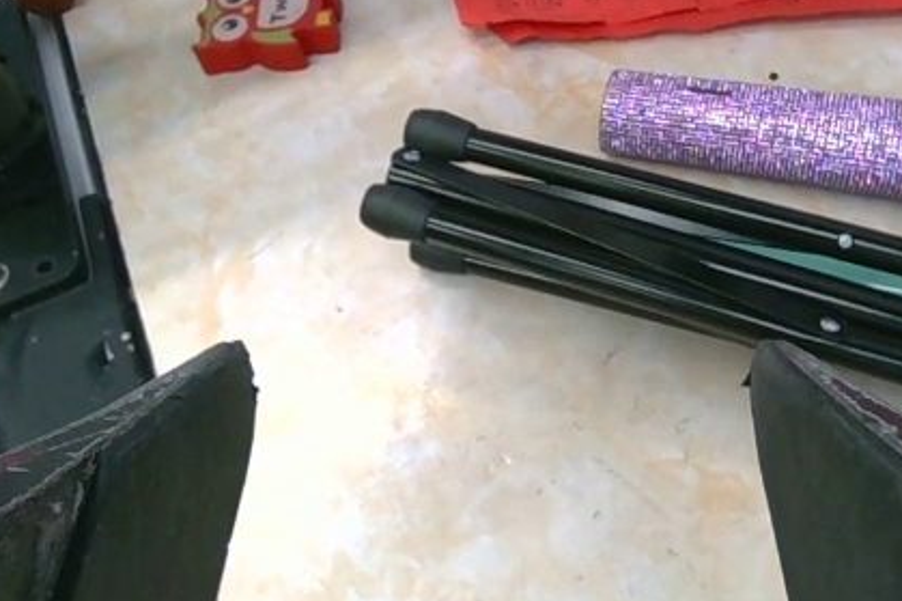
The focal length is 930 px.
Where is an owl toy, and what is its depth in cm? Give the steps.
Location: (270, 22)
Opposite edges: (199, 25), (341, 17)
Span in the image = √((341 − 199)² + (25 − 17)²) = 142 px
Physical span ≈ 7.1 cm
Distance from the camera = focal length × physical span / span in the image = 930 × 7.1 / 142 = 46.5 cm
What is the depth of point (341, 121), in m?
0.44
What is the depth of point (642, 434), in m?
0.35
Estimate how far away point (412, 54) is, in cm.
46.3
